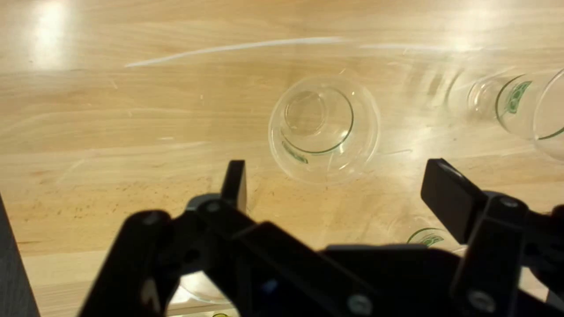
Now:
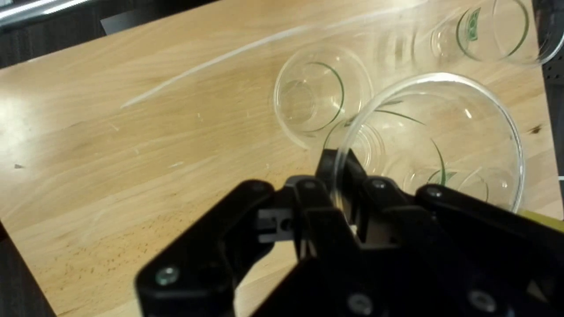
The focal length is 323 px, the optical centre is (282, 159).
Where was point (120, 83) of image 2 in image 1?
[130, 41]
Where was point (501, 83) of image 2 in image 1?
[527, 159]
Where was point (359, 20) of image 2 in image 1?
[400, 48]
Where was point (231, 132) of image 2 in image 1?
[229, 124]
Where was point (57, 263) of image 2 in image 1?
[27, 196]
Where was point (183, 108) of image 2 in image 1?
[188, 85]
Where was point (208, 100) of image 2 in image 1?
[215, 84]
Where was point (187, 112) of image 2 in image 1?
[190, 91]
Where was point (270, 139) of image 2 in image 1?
[266, 143]
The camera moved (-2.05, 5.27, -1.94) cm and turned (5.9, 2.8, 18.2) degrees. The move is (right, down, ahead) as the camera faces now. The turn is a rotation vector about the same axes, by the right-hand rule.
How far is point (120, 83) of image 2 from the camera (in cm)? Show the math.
Same point in image 1: (130, 41)
Lens distortion: small
With the camera's turn undone = (130, 41) rotated by (-5.9, -2.8, -18.2) degrees = (90, 130)
Parallax in y = 130 - 83 = 47 px
Pixels from centre = 130 - 159 = -29 px
Depth = (focal length * move down - pixels from centre * move ahead) / parallax = (323 * 5.27 - (-29) * (-1.94)) / 47 = (1702.21 - 56.26) / 47 = 1645.95 / 47 = 35.0 cm
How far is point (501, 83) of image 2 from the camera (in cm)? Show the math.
Same point in image 1: (527, 159)
Lens distortion: small
With the camera's turn undone = (527, 159) rotated by (-5.9, -2.8, -18.2) degrees = (495, 120)
Parallax in y = 120 - 83 = 37 px
Pixels from centre = 120 - 159 = -39 px
Depth = (focal length * move down - pixels from centre * move ahead) / parallax = (323 * 5.27 - (-39) * (-1.94)) / 37 = (1702.21 - 75.66) / 37 = 1626.55 / 37 = 44.0 cm
